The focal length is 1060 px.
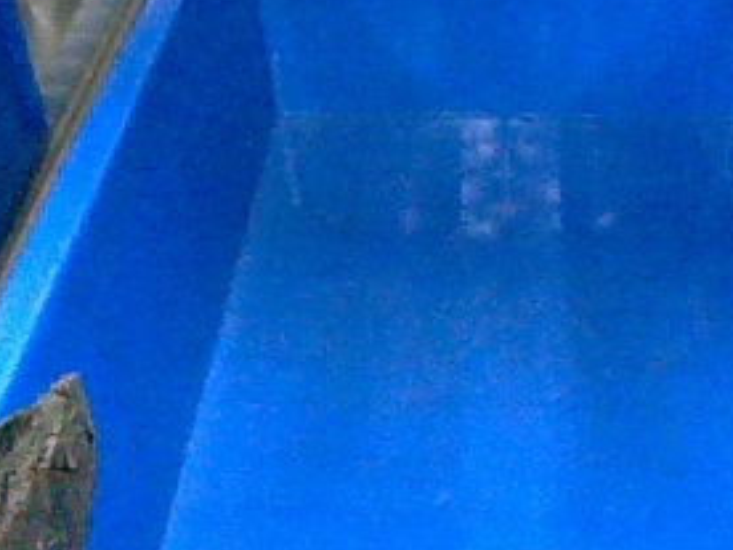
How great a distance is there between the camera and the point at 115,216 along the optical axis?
43.9 cm

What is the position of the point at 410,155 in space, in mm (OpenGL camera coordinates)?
(30, 82, -717)

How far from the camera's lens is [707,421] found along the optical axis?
20.95 inches

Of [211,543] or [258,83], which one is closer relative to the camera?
[211,543]

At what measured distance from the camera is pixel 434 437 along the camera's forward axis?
0.538 m

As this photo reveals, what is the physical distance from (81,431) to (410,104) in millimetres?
658

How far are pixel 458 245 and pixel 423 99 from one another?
139mm

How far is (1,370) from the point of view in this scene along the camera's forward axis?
1.142 ft

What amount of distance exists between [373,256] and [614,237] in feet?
0.492

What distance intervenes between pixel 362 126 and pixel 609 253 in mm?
207

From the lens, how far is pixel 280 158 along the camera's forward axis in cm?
72.1

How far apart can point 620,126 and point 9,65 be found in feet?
1.323

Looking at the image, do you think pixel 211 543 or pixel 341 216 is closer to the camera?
pixel 211 543

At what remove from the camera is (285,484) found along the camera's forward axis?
20.39 inches

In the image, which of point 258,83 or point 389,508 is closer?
point 389,508

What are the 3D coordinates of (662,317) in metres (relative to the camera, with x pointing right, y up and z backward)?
(0.168, -0.024, -0.592)

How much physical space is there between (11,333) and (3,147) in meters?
0.299

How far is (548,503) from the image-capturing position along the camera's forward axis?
50.3 centimetres

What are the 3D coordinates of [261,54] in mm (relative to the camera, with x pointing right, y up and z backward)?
(-70, 149, -710)

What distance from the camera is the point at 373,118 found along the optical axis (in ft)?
2.464

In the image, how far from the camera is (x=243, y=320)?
1.988 feet
